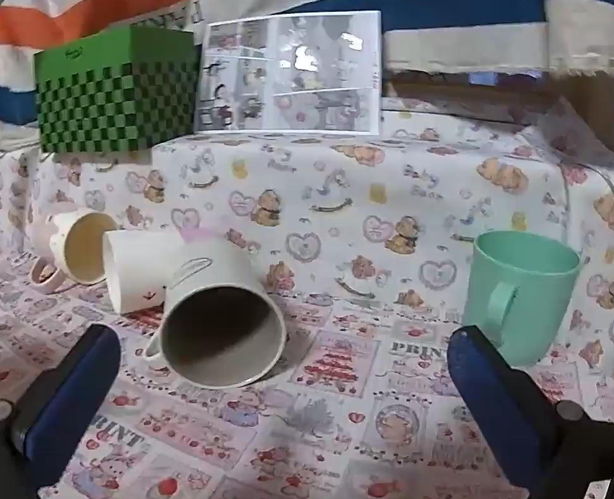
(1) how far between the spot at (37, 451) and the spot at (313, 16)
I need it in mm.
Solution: 487 millimeters
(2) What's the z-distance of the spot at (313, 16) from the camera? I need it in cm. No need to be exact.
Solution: 41 centimeters
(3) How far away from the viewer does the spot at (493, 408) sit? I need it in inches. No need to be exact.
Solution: 3 inches
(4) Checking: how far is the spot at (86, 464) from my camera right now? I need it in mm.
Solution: 176 millimeters
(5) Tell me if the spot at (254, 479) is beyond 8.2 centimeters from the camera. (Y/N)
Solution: Y
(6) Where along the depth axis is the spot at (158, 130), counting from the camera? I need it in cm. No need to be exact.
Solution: 39 centimeters
